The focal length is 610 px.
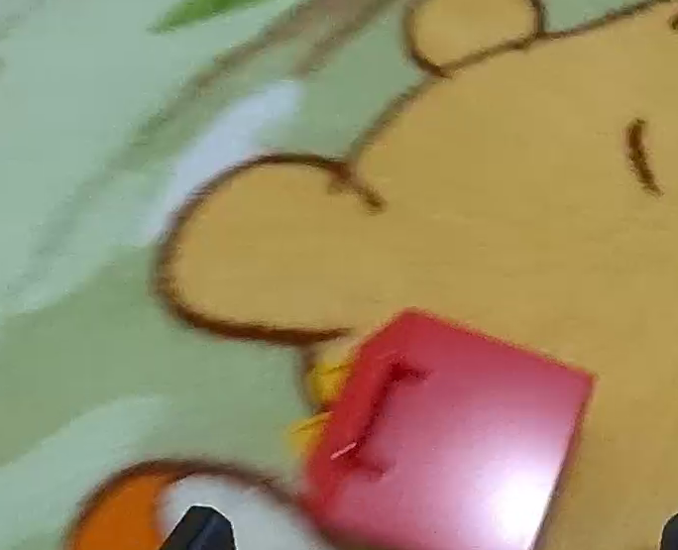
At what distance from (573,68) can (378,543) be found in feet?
0.636

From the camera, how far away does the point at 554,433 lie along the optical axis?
0.380ft

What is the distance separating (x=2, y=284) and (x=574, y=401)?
0.723 feet

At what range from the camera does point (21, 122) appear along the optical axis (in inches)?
11.65

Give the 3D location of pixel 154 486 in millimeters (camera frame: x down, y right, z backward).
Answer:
(59, -56, -165)

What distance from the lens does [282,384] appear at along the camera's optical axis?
17.4 centimetres

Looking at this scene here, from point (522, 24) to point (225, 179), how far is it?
0.472ft

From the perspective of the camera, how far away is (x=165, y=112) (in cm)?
26.3

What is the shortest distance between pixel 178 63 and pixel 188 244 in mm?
121

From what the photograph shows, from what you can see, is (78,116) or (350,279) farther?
(78,116)

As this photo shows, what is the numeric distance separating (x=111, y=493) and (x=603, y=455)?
0.461 ft

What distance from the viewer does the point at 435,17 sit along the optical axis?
26.0 cm

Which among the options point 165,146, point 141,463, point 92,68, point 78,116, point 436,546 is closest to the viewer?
point 436,546

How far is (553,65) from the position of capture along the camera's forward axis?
0.225 m

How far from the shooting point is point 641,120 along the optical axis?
0.198m

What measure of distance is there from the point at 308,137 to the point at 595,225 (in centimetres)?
11.1

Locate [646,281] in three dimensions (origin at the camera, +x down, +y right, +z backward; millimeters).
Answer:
(1, 90, -163)

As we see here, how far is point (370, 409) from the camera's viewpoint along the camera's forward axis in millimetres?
127

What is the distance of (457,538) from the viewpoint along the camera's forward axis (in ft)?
0.361

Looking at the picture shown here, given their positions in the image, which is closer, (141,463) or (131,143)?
(141,463)

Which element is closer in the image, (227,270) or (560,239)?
(560,239)

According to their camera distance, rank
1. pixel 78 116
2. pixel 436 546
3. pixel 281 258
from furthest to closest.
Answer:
1. pixel 78 116
2. pixel 281 258
3. pixel 436 546

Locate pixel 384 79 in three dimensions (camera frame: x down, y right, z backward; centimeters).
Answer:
(-8.0, 1.6, -24.0)
